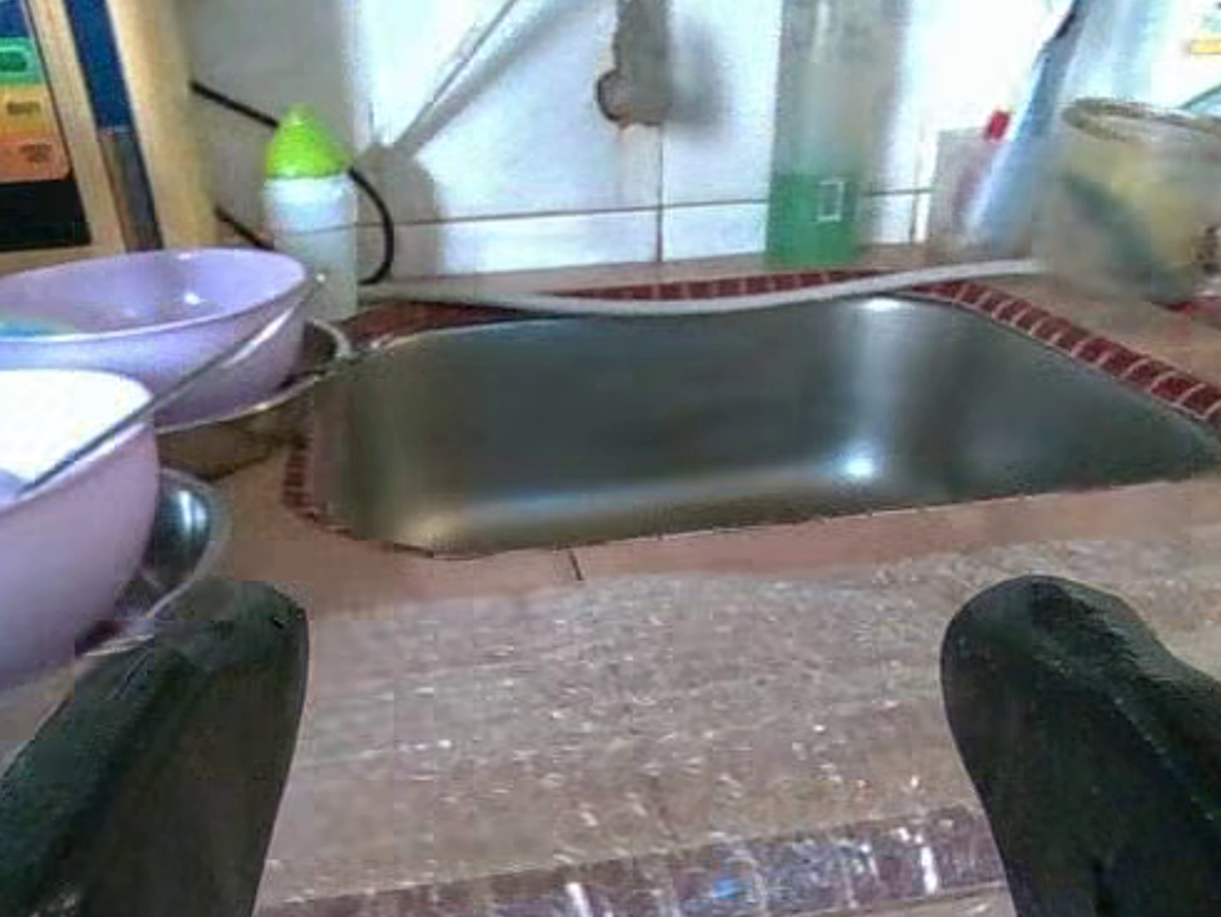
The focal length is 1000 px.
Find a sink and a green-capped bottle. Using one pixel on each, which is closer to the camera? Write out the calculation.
Sink: pixel (753, 422), depth ≈ 67.1 cm
Green-capped bottle: pixel (317, 208), depth ≈ 55.0 cm
Compare the depths: 55.0 < 67.1
Closer to the camera: green-capped bottle
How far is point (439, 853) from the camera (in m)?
0.221
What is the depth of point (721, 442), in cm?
67.4
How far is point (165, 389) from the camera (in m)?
0.371
